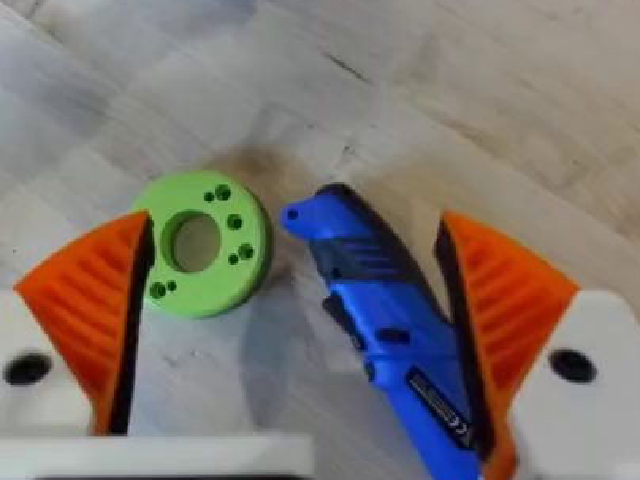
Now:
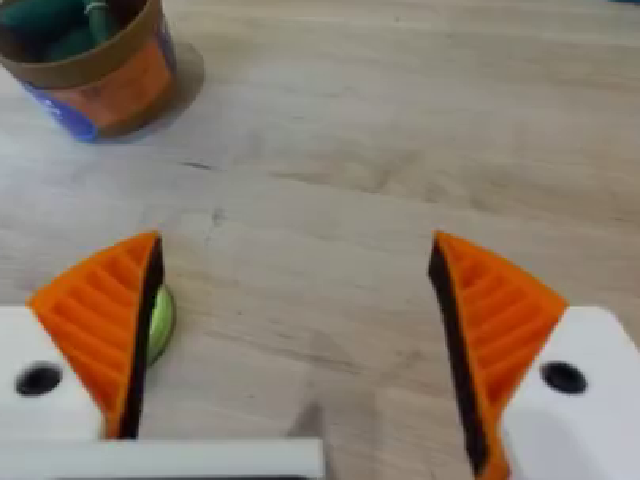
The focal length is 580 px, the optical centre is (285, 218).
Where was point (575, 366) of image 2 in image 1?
on the gripper
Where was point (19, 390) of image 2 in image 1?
on the gripper
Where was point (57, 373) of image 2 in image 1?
on the gripper
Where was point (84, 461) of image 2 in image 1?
on the gripper
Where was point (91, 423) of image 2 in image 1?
on the gripper
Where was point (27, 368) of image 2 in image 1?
on the gripper
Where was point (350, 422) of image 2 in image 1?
out of view
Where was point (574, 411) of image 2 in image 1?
on the gripper
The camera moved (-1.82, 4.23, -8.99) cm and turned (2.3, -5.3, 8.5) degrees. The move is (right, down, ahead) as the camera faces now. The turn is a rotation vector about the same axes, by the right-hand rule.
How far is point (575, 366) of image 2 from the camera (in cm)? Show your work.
Match in image 1: it moves with the camera, so can't triangulate
Depth ≈ 12.2 cm
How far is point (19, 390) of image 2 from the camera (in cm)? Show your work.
Match in image 1: it moves with the camera, so can't triangulate
Depth ≈ 11.7 cm
